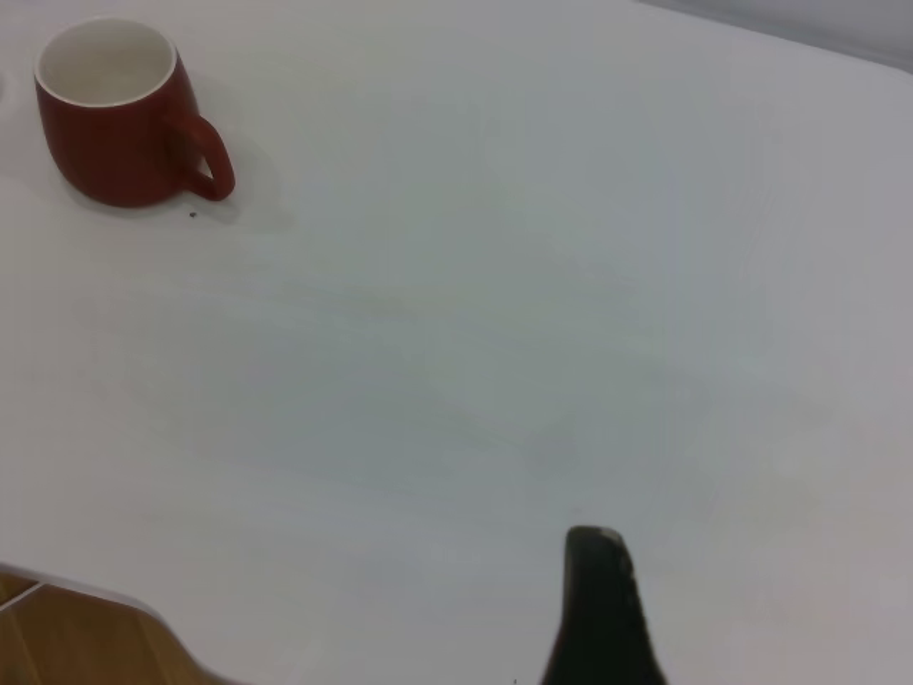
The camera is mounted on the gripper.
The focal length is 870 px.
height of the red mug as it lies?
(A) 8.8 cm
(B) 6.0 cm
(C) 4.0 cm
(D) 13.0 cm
A
